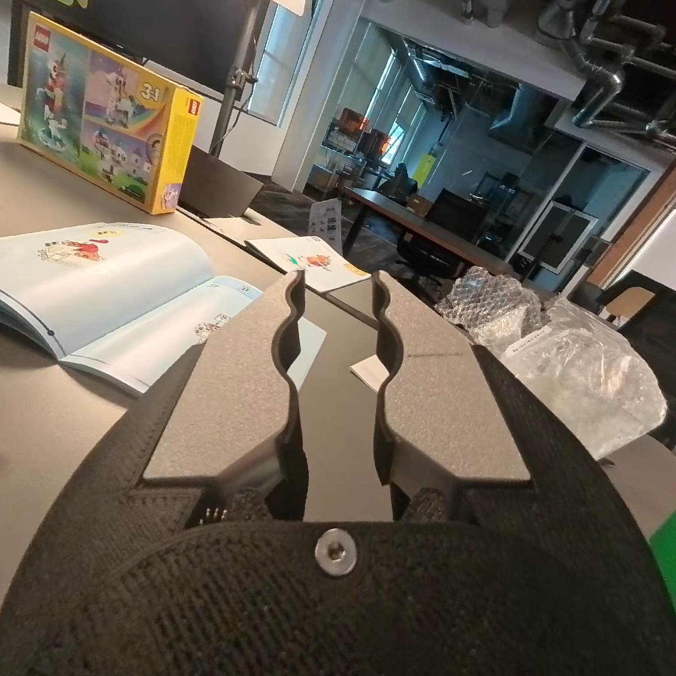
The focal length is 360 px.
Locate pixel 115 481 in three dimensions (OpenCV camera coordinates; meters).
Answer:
(-0.040, 0.025, 0.066)

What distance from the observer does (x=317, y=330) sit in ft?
1.144

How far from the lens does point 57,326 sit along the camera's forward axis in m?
0.203

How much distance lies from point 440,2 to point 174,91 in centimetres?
537.1

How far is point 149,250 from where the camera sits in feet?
0.957

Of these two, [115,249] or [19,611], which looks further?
[115,249]

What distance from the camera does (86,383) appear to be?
0.638ft

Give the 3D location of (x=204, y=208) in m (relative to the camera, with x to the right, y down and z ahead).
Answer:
(-0.207, -0.203, 0.539)

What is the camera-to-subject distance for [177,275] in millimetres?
303

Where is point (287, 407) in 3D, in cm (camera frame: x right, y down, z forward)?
(-1.1, 1.5, 7.9)

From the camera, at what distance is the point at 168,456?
0.229 feet

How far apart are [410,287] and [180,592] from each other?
118.75 inches

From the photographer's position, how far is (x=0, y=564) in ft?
0.416

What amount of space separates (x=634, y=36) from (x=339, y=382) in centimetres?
524.8

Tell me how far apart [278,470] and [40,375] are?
7.07 inches

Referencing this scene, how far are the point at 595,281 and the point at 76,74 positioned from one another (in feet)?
17.245

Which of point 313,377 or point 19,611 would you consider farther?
point 313,377

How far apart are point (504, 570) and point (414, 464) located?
0.022m

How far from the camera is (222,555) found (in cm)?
5.3

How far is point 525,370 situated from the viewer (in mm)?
328
